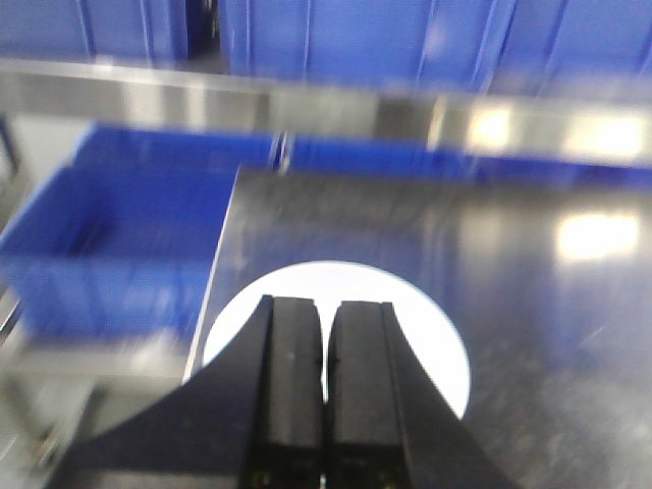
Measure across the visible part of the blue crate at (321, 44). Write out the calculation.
Physical span: about 30.4 cm
Endpoints: (222, 44), (501, 44)
Span in the image = 501 - 222 = 279 px
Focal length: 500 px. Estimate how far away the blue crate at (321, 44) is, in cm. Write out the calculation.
Depth = focal length * physical span / span in the image = 500 * 30.4 / 279 = 54.5 cm
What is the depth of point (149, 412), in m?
0.07
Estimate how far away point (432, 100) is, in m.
0.50
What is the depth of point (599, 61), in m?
0.59
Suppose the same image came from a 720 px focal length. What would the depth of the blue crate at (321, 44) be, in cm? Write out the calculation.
Depth = focal length * physical span / span in the image = 720 * 30.4 / 279 = 78.5 cm
